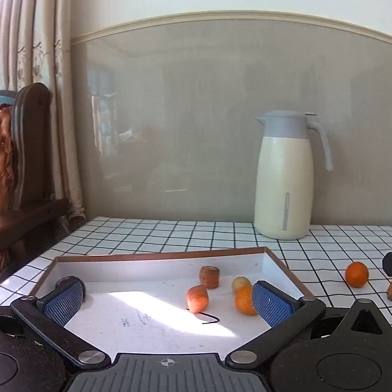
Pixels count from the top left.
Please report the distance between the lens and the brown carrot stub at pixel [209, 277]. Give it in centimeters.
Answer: It's 34.6 cm away.
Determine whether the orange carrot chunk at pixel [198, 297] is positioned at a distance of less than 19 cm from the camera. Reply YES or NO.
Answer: NO.
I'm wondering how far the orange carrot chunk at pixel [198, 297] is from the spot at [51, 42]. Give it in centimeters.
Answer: The distance is about 76.2 cm.
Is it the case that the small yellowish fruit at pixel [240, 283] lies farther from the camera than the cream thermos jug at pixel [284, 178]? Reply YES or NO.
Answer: NO.
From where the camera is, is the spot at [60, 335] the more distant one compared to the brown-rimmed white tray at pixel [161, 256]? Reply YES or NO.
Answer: NO.
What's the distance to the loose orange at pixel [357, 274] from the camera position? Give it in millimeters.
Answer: About 326 mm from the camera.
